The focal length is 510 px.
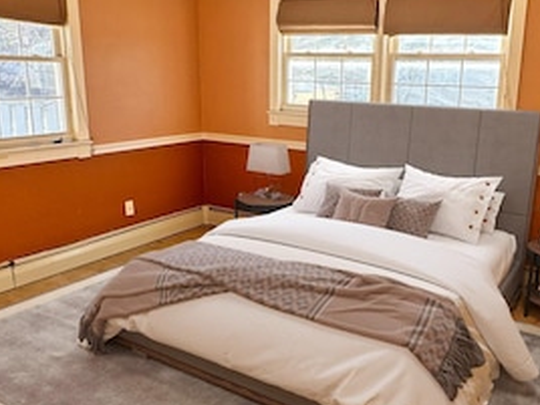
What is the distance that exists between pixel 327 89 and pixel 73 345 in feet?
8.97

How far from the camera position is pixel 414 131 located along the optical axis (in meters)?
3.64

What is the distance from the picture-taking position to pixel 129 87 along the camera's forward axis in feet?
14.6

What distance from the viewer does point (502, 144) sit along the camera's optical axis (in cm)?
330

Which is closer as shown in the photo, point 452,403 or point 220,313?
point 452,403

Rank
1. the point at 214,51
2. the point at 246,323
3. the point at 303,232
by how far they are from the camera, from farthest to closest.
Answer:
the point at 214,51
the point at 303,232
the point at 246,323

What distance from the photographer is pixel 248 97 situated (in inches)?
188

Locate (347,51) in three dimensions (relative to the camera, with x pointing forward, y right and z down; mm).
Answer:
(4124, 673, -1256)

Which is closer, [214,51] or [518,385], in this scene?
[518,385]

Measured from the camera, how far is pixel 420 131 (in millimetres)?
3611

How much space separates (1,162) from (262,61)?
2205mm

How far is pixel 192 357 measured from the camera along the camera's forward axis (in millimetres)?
2657

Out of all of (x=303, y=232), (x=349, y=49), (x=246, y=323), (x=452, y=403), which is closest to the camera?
(x=452, y=403)

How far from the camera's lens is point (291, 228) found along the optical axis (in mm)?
2988

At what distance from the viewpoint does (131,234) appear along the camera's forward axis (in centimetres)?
468

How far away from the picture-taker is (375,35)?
3909mm

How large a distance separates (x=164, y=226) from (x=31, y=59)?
72.2 inches

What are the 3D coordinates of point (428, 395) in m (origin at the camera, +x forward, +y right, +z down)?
(1.86, 0.61, 0.73)

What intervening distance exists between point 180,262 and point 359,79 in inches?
91.1

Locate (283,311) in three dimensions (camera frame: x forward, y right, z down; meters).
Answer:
(2.25, 0.08, 0.48)

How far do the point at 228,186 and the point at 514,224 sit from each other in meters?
2.80

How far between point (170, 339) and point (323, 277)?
831mm

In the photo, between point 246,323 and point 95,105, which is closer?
point 246,323
